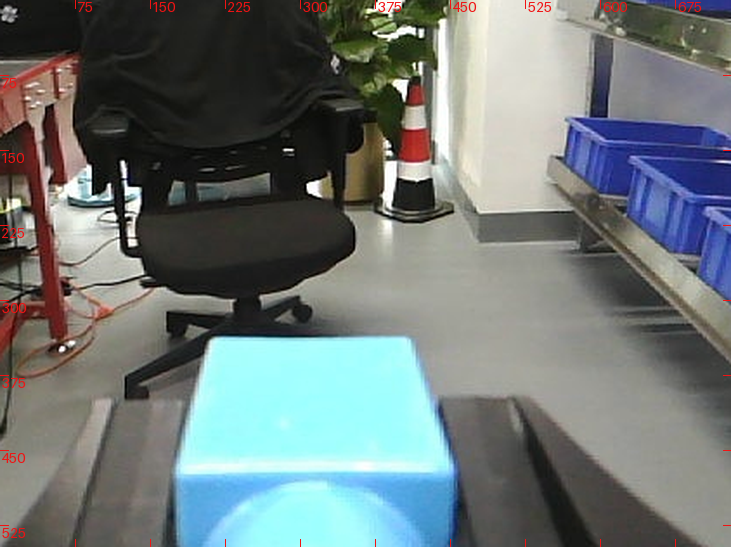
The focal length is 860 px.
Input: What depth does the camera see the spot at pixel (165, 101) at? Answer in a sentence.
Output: That's 2.07 m.
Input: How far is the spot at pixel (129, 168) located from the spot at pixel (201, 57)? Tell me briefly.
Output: Close to 0.33 m.
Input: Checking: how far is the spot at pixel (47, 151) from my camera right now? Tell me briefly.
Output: Approximately 2.24 m.
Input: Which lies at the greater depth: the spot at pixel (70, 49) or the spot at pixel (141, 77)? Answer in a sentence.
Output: That would be the spot at pixel (70, 49).
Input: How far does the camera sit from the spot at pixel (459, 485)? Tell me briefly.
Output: Depth: 0.09 m.
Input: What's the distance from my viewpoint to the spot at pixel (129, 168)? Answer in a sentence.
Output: The camera is 2.07 m from the spot at pixel (129, 168).
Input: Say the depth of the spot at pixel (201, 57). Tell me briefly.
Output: Around 2.10 m.
